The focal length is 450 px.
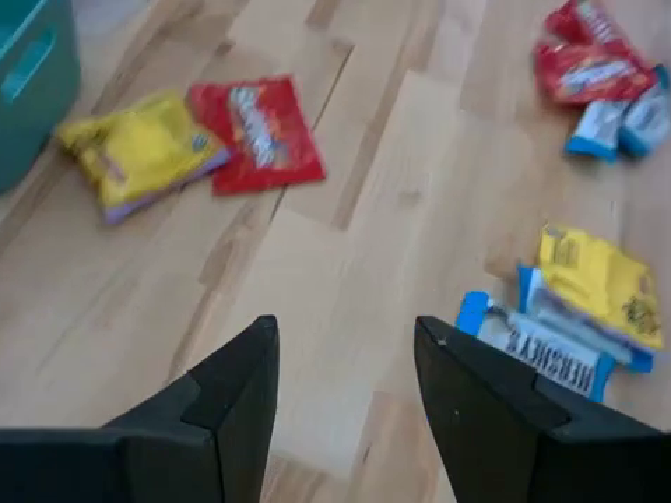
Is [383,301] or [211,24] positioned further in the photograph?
[211,24]

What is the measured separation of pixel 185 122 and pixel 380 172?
4.98 inches

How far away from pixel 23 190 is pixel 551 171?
0.343 m

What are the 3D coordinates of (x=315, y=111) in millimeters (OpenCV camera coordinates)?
(-14, -96, 310)

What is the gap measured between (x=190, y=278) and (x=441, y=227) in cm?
15.7

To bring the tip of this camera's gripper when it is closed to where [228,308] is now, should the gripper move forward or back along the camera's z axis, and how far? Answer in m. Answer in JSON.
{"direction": "forward", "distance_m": 0.129}

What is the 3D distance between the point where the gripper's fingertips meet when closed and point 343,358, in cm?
13.8

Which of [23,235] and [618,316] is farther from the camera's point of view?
[618,316]

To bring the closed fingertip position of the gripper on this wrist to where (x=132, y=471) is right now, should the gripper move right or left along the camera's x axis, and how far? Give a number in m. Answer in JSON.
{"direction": "left", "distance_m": 0.020}

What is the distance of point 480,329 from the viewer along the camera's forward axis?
0.852 feet

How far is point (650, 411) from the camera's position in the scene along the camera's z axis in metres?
0.272

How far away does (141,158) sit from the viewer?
243 mm

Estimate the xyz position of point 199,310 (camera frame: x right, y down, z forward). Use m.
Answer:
(-0.072, 0.031, 0.235)

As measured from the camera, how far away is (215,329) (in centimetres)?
23.3

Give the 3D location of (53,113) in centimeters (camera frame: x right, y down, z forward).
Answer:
(-15.8, -7.7, 24.3)

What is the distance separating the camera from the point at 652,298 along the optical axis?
11.60 inches

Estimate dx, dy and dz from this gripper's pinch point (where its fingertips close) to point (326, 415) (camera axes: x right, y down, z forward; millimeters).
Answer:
(-8, 63, 119)

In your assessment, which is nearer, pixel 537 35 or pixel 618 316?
pixel 618 316

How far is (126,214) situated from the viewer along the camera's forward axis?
0.810 feet

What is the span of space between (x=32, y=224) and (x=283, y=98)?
16.9cm

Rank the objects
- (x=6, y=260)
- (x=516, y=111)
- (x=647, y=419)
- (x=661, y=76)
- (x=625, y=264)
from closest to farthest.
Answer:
(x=6, y=260), (x=647, y=419), (x=625, y=264), (x=516, y=111), (x=661, y=76)

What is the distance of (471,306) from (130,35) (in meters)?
0.285

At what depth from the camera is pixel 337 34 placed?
34.6cm

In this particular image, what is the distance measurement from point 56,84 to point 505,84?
0.315 m

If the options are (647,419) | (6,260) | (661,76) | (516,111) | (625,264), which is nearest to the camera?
(6,260)

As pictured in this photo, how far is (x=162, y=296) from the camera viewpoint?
233mm

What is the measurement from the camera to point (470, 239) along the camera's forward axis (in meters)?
0.294
